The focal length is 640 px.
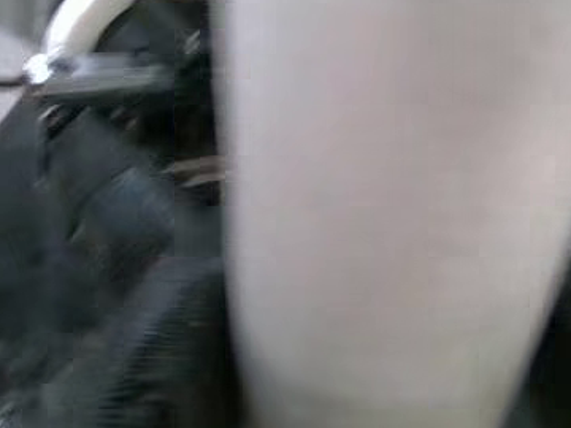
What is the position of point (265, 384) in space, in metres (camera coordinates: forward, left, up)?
(0.072, 0.002, -0.019)

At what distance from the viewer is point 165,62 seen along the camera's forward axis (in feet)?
0.485

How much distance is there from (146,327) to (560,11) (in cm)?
4.9

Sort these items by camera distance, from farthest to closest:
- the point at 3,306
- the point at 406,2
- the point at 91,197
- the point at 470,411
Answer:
the point at 3,306 > the point at 91,197 > the point at 470,411 > the point at 406,2

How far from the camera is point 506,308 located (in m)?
0.064

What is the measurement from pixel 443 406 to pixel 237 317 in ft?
0.081

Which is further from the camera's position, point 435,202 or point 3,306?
point 3,306

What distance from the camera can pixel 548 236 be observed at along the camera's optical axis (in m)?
0.060

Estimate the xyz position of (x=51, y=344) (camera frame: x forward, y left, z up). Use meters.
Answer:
(0.241, 0.085, -0.047)

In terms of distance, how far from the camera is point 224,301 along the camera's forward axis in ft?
0.237

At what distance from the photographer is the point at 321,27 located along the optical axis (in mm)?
52

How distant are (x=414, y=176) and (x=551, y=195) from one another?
14 millimetres

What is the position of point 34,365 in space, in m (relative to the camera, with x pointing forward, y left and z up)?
(0.235, 0.089, -0.053)

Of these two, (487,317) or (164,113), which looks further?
(164,113)

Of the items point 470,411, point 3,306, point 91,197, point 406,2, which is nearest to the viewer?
point 406,2

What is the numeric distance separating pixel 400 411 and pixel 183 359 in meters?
0.024

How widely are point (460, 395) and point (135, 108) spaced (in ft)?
0.337

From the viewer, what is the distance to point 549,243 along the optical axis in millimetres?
61

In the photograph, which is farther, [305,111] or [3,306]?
[3,306]

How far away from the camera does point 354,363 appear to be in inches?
2.53

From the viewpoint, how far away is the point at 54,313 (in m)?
0.251

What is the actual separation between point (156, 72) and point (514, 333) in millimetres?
106

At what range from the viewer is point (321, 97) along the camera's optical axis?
0.053 metres
